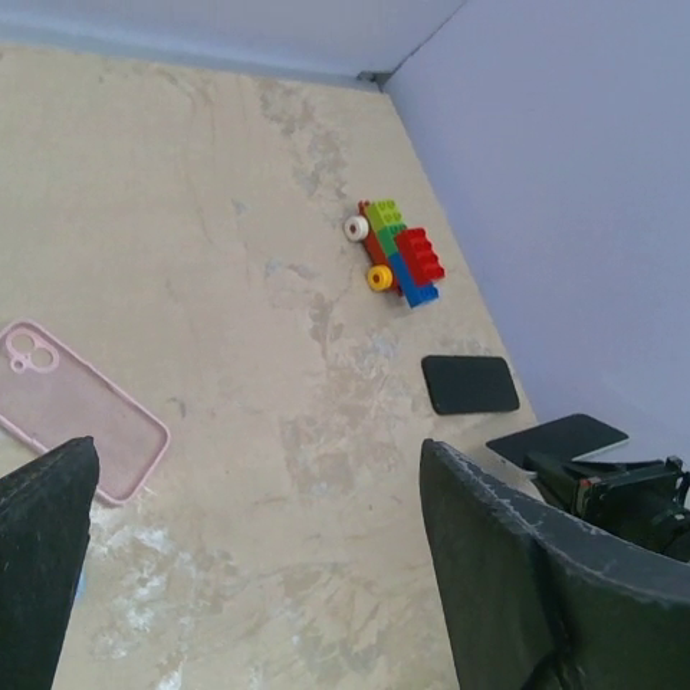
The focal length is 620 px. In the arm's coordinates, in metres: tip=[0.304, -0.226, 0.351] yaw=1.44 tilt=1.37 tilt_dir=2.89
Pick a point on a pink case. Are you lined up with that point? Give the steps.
Pink case: pixel (29, 381)
Where the gripper would land if lowered vertically: (3, 595)
Offset right in the picture ≈ -0.012 m (measured in the arm's xy plane; from this camera angle, the point appears right of the landing spot)
Offset up in the picture ≈ 0.149 m
Picture right, in the arm's axes = (cos(yaw), sin(yaw)) = (cos(1.44), sin(1.44)) = (0.130, 0.991)
Picture up, in the arm's axes = (-sin(yaw), cos(yaw)) = (-0.991, 0.130)
Move = offset right · picture right + offset up · picture up = -0.012 · (0.130, 0.991) + 0.149 · (-0.991, 0.130) = (-0.149, 0.007) m
Target = tip + move = (0.304, -0.226) + (-0.149, 0.007) = (0.155, -0.219) m
Distance to move = √((-0.149)² + 0.007²) = 0.149 m
Lined up (within 0.02 m)? 0.149 ≥ 0.02, so no
